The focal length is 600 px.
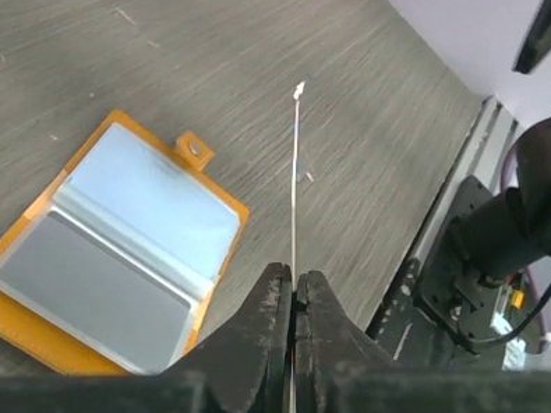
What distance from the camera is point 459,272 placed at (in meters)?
0.477

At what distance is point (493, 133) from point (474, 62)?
10.0cm

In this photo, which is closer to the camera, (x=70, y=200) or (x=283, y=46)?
(x=70, y=200)

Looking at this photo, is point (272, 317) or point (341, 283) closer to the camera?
point (272, 317)

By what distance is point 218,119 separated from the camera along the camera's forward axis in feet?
1.378

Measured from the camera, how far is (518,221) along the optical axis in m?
0.453

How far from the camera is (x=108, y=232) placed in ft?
1.014

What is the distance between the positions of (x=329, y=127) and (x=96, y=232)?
245mm

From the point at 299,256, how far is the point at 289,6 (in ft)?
0.896

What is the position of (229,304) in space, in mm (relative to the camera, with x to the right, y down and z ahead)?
(-26, 56, 343)

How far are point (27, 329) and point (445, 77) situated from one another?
0.564 meters

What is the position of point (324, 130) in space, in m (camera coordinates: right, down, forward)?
(0.040, -0.062, 0.490)

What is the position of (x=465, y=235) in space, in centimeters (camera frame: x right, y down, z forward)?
(15.6, 2.3, 48.8)

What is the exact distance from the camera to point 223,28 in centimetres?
48.0

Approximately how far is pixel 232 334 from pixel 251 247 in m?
0.277

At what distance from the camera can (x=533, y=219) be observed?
42.9cm

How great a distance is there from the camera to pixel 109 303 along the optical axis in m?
0.284

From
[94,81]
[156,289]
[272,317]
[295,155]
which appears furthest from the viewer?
[295,155]

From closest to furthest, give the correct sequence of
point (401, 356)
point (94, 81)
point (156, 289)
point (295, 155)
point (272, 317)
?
1. point (272, 317)
2. point (156, 289)
3. point (94, 81)
4. point (401, 356)
5. point (295, 155)

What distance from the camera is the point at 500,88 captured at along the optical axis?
0.735 meters

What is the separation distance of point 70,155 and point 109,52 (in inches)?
3.68

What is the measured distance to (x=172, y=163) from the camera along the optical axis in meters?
0.358

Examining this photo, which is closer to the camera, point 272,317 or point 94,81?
point 272,317
